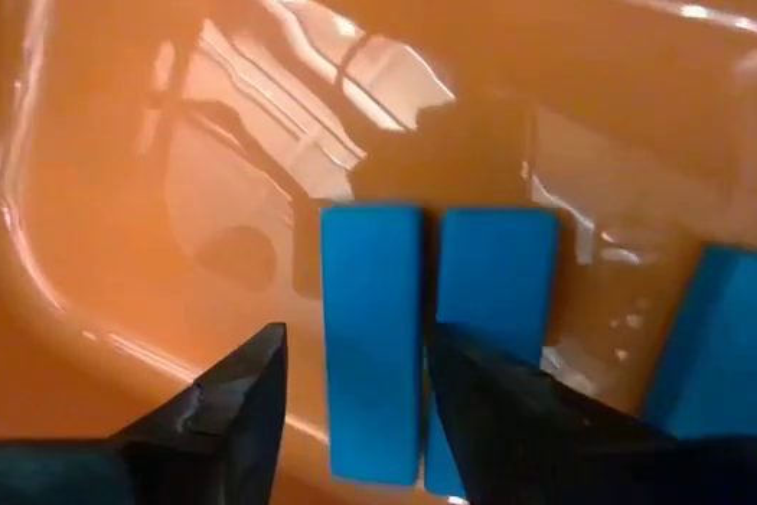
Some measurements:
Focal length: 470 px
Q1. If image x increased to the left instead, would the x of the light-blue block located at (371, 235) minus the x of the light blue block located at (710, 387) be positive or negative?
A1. positive

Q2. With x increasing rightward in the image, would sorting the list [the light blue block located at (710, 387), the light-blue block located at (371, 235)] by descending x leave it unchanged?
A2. yes

